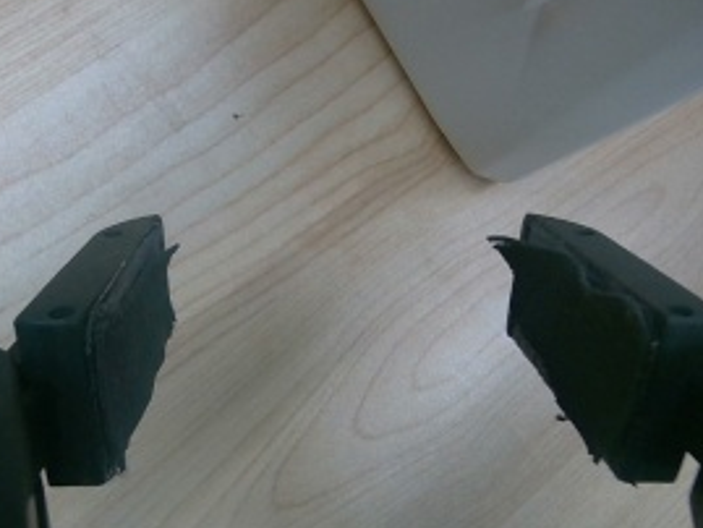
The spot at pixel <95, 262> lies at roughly 9 centimetres from the camera.
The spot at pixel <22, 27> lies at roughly 15 centimetres from the camera.
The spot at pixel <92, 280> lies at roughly 8 centimetres from the camera.
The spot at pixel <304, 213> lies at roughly 17 centimetres from the camera.
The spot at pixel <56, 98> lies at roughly 15 centimetres from the camera.
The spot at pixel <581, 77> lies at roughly 12 centimetres from the camera.
